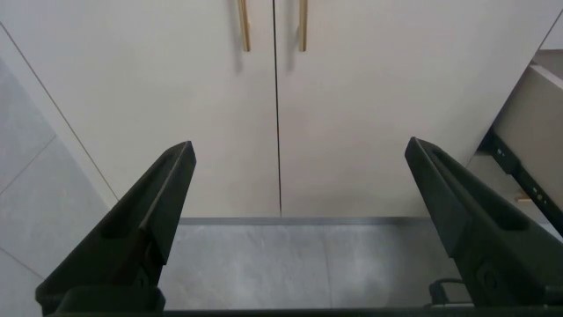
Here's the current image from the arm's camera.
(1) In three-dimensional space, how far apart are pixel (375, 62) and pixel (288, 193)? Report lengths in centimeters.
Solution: 36.2 cm
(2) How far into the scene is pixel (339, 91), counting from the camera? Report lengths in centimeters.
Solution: 48.0 cm
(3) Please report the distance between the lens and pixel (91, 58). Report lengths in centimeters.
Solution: 43.3 cm
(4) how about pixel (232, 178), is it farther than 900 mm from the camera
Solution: nope
